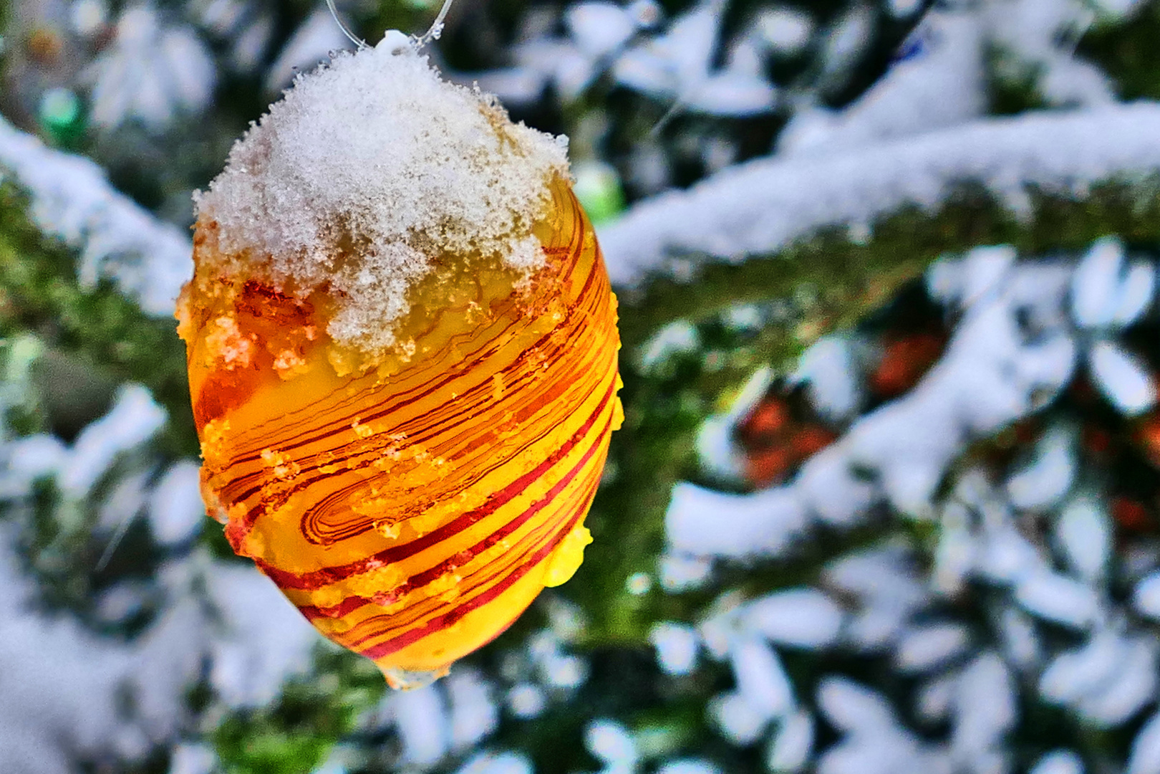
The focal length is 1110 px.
The vector from the orange and yellow ornament near (x=400, y=361) to the snow cap on ornament near (x=379, y=187) has a length of 1.7cm.
The vector from the point at (x=255, y=255) to the point at (x=438, y=370) has a length of 2.1cm.
The vector from the point at (x=278, y=186) to the point at (x=434, y=184) has a length of 1.5cm.
Seen from the camera, the point at (x=255, y=255) lies at a depth of 10.9cm.
Measured from the camera, the orange and yellow ornament near (x=400, y=361) is 10.7cm away.
The distance between the lens and the point at (x=434, y=184) is 10.8cm.
The camera is separated from the snow cap on ornament near (x=379, y=187) by 10.7cm.
